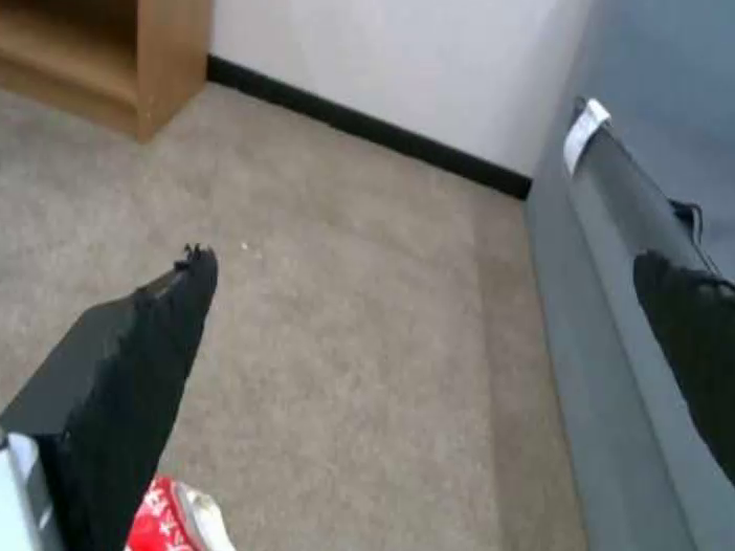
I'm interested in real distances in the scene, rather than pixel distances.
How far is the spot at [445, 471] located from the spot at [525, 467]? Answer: 12.7 cm
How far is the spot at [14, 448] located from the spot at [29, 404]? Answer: 0.8 cm
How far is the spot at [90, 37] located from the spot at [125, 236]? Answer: 46.4 cm
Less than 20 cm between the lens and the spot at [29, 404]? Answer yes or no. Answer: Yes
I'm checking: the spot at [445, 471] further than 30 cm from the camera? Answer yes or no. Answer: Yes
